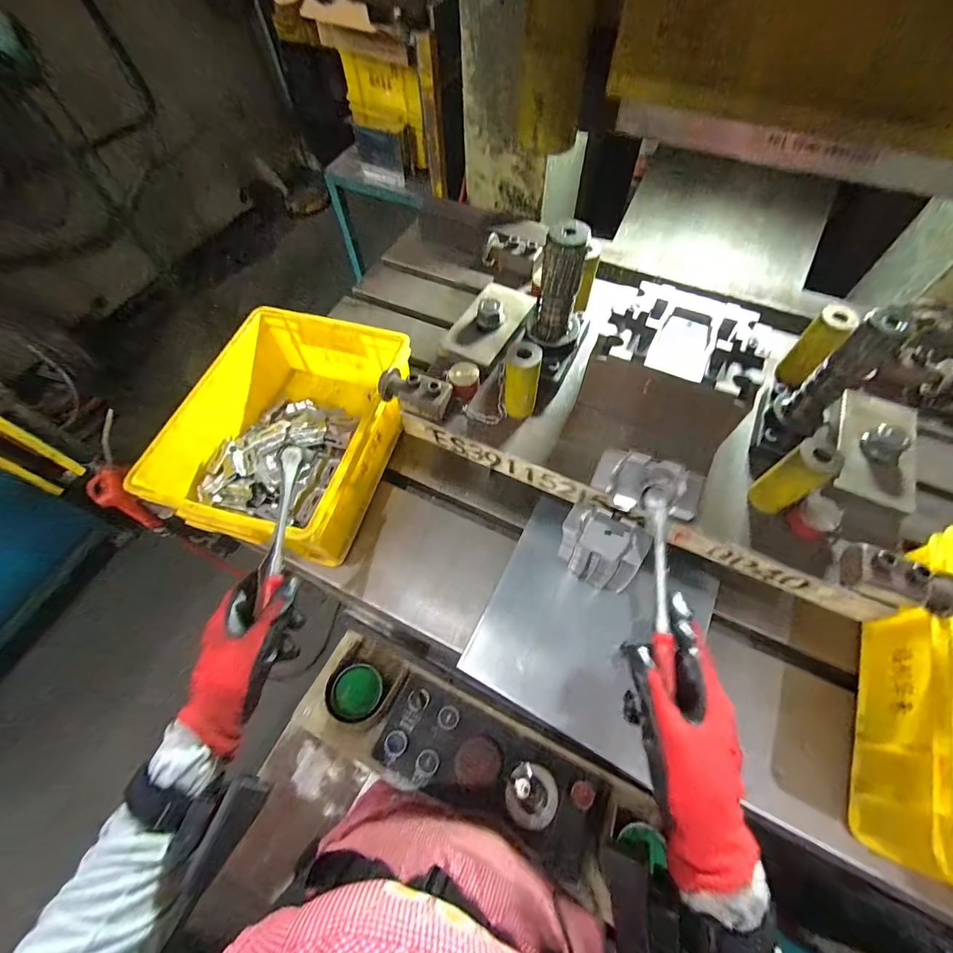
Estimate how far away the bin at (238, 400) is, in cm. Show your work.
Opposite edges: (323, 317), (228, 537)
True span ≈ 35.4 cm
Apparent span = √((323 - 228)² + (537 - 317)²) = 240 px
Focal length ≈ 430 px
Depth = focal length · true span / apparent span = 430 · 35.4 / 240 = 63.4 cm
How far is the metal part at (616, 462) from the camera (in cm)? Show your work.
Opposite edges: (597, 463), (700, 499)
True span ≈ 10.0 cm
Apparent span = √((700 - 597)² + (499 - 463)²) = 109 px
Depth = focal length · true span / apparent span = 430 · 10.0 / 109 = 39.4 cm
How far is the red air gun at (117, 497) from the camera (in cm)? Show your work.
Opposite edges: (85, 486), (163, 522)
True span ≈ 13.2 cm
Apparent span = √((163 - 85)² + (522 - 486)²) = 86 px
Depth = focal length · true span / apparent span = 430 · 13.2 / 86 = 66.0 cm
